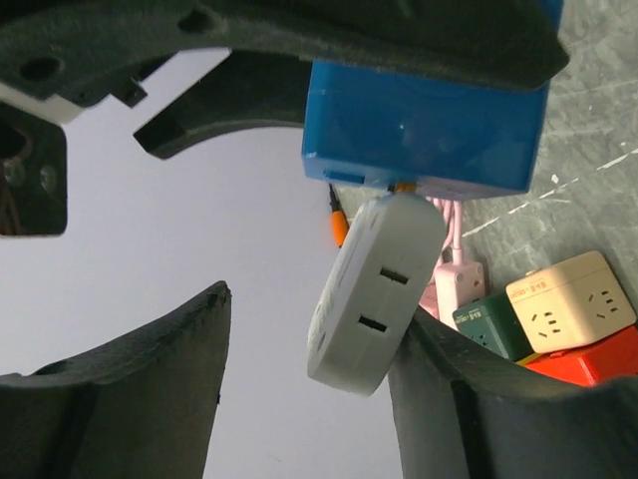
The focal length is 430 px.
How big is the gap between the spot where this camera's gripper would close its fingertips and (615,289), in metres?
0.266

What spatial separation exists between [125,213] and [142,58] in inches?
25.08

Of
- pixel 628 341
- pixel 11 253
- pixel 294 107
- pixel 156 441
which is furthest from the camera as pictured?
pixel 11 253

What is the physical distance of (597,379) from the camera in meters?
0.272

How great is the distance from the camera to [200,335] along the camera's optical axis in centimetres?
11.1

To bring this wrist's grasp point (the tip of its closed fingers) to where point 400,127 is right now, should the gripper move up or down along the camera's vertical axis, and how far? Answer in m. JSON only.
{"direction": "up", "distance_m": 0.045}

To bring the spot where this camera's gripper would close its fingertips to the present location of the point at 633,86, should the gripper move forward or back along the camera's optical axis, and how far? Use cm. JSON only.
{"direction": "forward", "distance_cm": 12.9}

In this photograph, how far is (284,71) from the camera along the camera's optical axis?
16.1 cm

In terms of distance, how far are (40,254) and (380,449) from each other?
0.603 m

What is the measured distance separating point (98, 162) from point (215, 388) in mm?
661

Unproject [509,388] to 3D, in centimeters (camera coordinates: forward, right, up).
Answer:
(6.4, 2.9, -2.2)

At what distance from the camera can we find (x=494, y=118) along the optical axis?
103 millimetres

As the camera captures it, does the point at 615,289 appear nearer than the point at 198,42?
No

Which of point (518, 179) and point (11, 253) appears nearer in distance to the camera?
point (518, 179)

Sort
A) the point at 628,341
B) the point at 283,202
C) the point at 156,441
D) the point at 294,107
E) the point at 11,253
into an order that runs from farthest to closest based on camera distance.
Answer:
the point at 283,202 → the point at 11,253 → the point at 628,341 → the point at 294,107 → the point at 156,441

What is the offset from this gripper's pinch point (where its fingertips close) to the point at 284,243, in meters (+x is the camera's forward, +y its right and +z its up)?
(0.596, -0.055, 0.011)

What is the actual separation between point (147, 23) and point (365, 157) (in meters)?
0.054

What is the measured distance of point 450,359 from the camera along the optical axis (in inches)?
3.28

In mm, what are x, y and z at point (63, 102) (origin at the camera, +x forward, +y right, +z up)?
(135, -80, 43)

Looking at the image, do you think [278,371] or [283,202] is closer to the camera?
[278,371]

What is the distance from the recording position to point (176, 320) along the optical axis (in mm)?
106

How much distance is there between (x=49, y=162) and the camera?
153mm

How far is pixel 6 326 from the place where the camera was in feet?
1.936

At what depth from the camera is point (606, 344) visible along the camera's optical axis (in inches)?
11.14

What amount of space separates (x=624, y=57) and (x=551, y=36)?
9.79 inches

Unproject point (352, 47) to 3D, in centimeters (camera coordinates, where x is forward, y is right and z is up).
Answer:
(9.4, 0.7, 4.2)

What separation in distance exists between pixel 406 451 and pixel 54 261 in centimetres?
66.1
